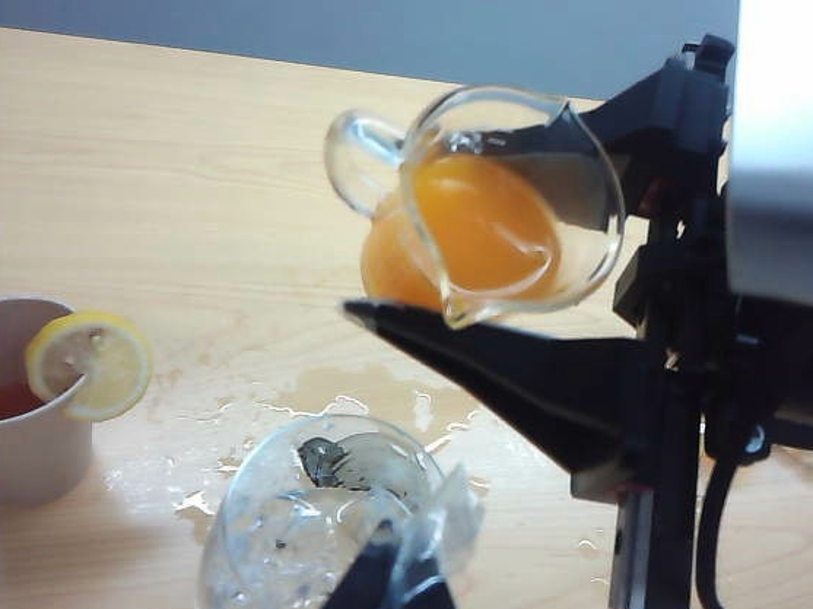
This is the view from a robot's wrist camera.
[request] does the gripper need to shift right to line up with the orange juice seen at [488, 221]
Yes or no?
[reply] Yes
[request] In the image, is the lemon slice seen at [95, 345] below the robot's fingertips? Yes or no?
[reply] No
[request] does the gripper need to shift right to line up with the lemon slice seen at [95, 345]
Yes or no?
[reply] No
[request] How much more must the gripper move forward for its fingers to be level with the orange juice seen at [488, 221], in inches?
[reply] 4 inches
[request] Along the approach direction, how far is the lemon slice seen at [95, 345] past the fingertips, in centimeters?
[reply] 19 centimeters
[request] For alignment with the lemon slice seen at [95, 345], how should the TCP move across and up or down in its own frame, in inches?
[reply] 6 inches to the left, then 4 inches down
